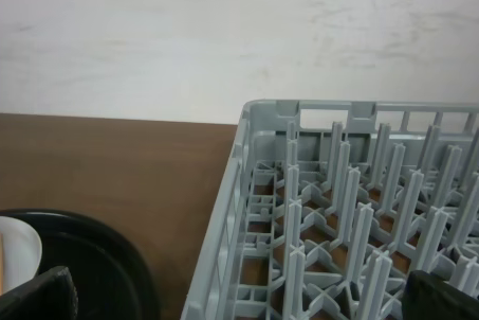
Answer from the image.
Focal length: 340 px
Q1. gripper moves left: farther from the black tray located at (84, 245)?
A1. No.

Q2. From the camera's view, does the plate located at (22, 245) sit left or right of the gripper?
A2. Left.

